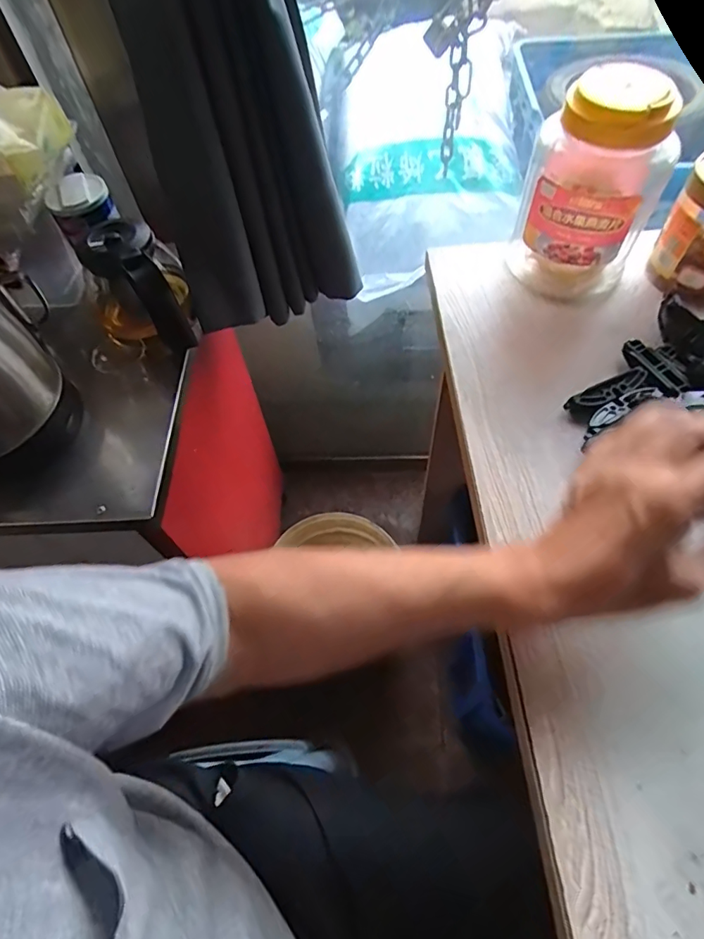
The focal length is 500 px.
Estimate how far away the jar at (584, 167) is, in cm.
46.1
